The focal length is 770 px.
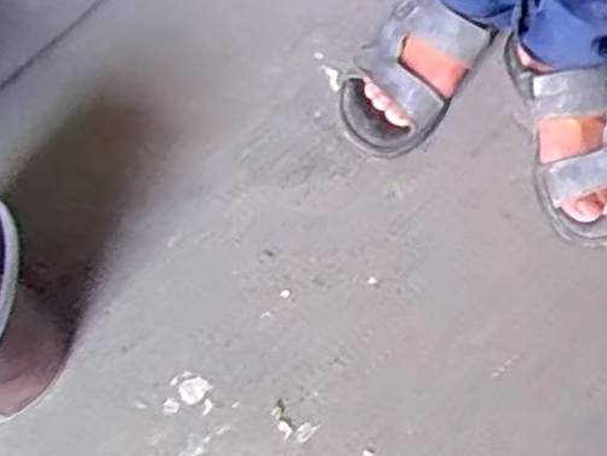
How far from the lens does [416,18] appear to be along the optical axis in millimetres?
749

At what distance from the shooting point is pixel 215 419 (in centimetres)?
68.8

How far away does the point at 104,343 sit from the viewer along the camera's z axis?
71.7cm

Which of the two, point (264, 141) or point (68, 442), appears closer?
point (68, 442)

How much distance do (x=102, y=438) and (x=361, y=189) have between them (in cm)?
32.7

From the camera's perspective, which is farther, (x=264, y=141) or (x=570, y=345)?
(x=264, y=141)

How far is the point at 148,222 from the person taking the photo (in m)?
0.753

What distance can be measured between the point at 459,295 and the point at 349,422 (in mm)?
153

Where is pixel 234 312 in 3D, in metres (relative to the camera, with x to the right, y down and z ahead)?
(-0.062, 0.078, 0.723)

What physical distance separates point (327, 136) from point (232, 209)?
12.0 centimetres

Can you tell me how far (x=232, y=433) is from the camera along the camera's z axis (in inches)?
26.79

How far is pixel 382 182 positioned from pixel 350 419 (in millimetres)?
232

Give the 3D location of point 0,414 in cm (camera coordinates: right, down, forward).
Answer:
(-25.8, 16.2, 70.0)

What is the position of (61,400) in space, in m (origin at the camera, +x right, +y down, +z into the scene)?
(-0.212, 0.154, 0.713)

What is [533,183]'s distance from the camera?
0.721 metres

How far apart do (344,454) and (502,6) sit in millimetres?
430

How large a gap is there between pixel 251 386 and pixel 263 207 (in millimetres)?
174

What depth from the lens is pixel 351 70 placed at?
0.777m

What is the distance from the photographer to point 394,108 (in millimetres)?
744

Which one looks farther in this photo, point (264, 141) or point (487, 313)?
point (264, 141)

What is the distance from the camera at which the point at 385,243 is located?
2.390 feet
